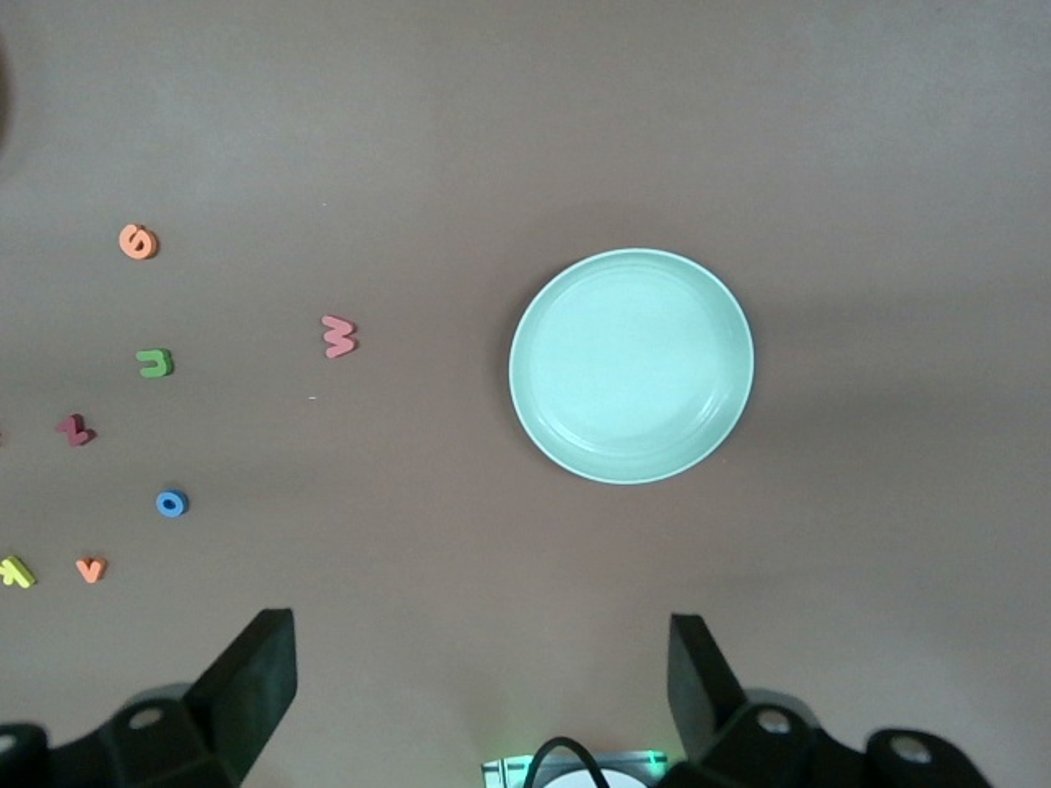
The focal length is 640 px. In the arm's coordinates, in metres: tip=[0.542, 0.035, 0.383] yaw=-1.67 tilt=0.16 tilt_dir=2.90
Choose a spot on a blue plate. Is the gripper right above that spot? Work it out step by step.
Blue plate: pixel (633, 360)
Where the gripper would land: (521, 346)
Offset right in the picture ≈ 0.093 m
Offset up in the picture ≈ -0.016 m
Picture right, in the arm's axes = (cos(yaw), sin(yaw)) = (cos(-1.67), sin(-1.67)) = (-0.099, -0.995)
Picture up, in the arm's axes = (-sin(yaw), cos(yaw)) = (0.995, -0.099)
Move = offset right * picture right + offset up * picture up = 0.093 * (-0.099, -0.995) + (-0.016) * (0.995, -0.099) = (-0.025, -0.091) m
Goal = tip + move = (0.542, 0.035) + (-0.025, -0.091) = (0.517, -0.056) m
Length of the move = sqrt((-0.025)^2 + (-0.091)^2) = 0.094 m
Lined up (within 0.02 m)? 0.094 >= 0.02, so no
